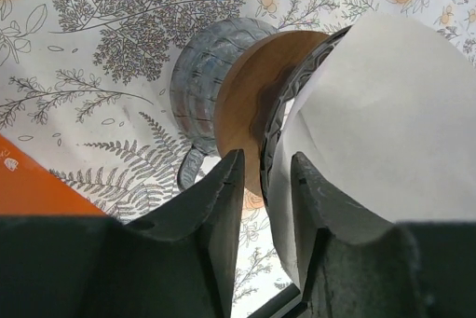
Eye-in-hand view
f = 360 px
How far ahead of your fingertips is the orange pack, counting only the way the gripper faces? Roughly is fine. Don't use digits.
Two centimetres
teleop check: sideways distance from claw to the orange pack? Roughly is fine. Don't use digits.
Left by fifteen centimetres
